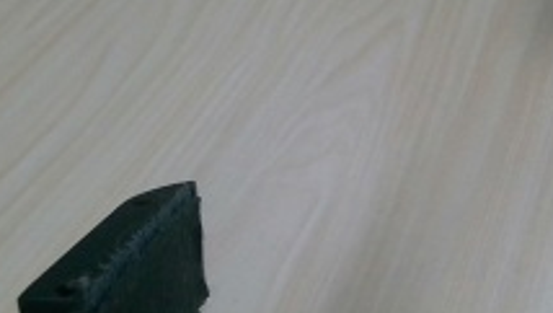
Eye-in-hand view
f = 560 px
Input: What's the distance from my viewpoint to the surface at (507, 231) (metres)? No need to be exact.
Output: Roughly 0.24 metres.
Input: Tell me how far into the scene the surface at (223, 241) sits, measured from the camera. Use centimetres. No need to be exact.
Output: Roughly 25 centimetres.
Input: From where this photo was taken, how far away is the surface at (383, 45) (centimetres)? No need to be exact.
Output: Roughly 31 centimetres.
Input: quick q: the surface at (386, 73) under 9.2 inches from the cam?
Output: No.
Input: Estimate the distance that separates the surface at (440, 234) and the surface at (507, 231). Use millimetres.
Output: Roughly 32 millimetres.
